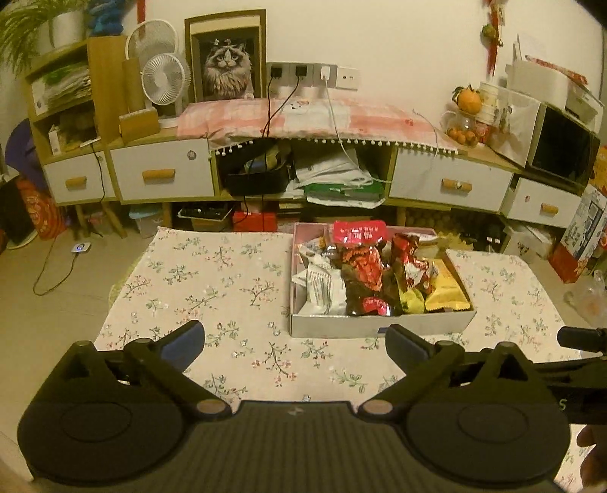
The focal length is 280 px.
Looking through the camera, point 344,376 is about 30 centimeters away.
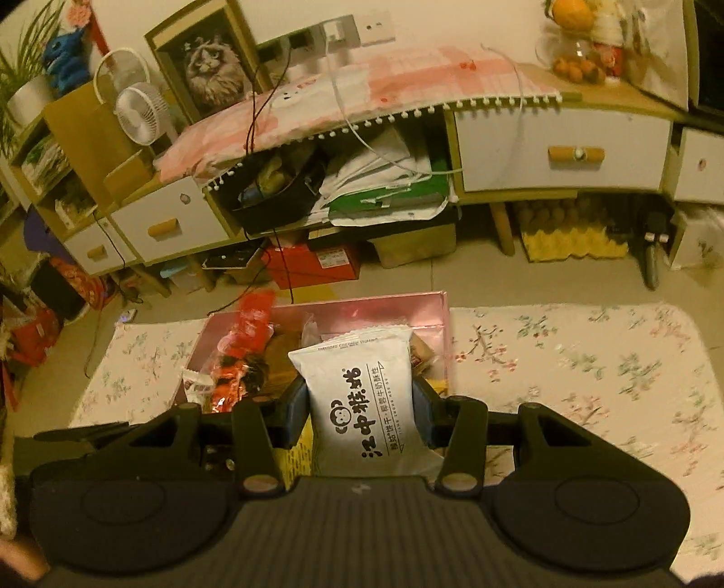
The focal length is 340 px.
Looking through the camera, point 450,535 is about 4 centimeters away.
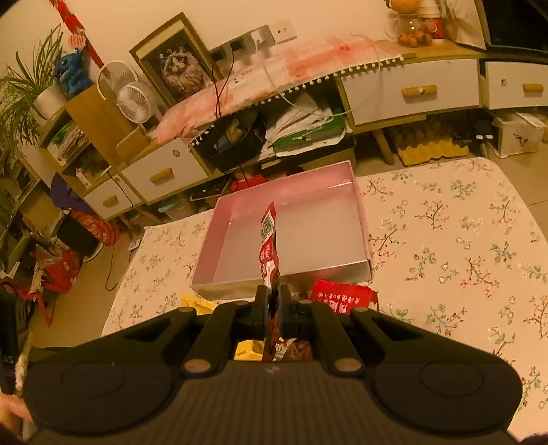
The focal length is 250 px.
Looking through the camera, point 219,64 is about 82 centimeters away.
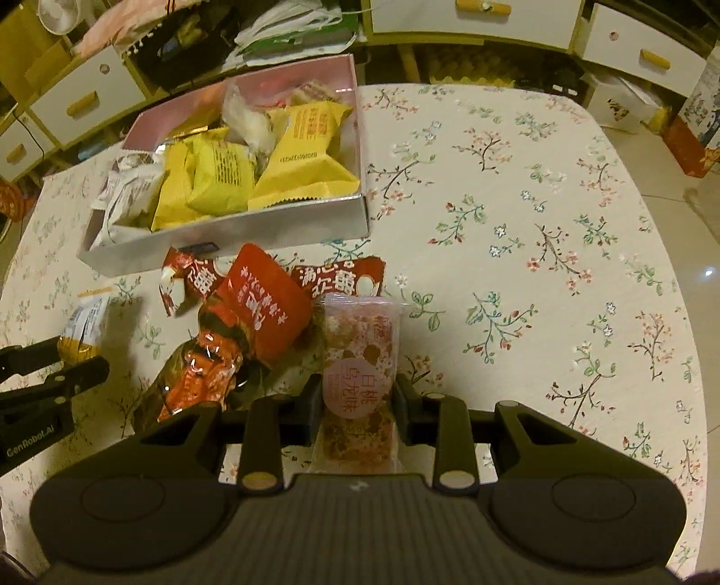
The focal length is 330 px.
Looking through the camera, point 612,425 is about 16 centimeters away.
